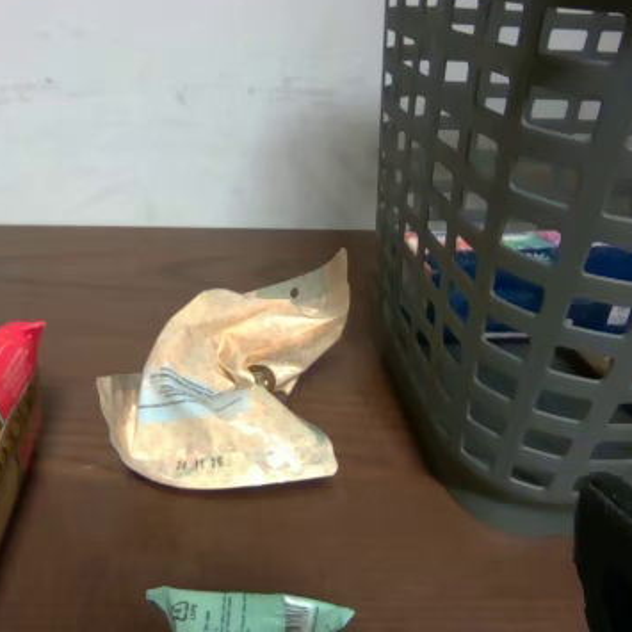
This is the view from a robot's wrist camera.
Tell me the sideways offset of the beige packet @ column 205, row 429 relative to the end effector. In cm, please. left 2.3 cm
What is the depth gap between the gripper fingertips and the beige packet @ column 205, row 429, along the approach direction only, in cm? 17.3 cm
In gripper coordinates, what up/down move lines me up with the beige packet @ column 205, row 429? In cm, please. down 11.5 cm
